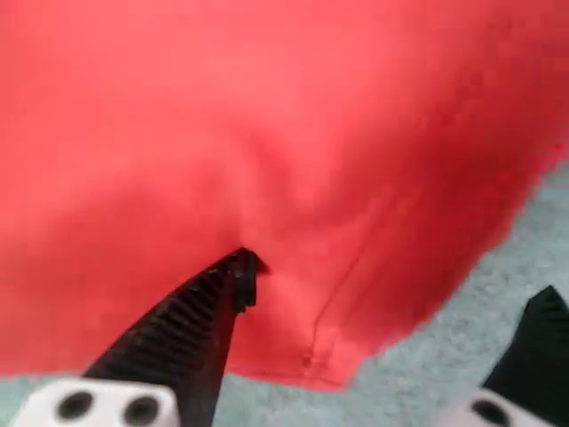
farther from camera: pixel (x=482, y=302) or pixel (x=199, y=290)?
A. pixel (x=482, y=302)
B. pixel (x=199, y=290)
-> A
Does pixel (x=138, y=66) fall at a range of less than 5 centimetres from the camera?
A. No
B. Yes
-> A
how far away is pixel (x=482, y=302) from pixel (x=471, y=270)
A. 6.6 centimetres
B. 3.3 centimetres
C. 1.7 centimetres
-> C
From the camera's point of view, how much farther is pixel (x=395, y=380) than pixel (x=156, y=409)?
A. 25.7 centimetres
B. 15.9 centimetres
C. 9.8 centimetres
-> C
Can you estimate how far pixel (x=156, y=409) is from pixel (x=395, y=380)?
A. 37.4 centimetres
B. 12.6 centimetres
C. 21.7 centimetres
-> B
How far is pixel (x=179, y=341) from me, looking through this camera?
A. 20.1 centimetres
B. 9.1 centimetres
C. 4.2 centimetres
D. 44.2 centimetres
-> B
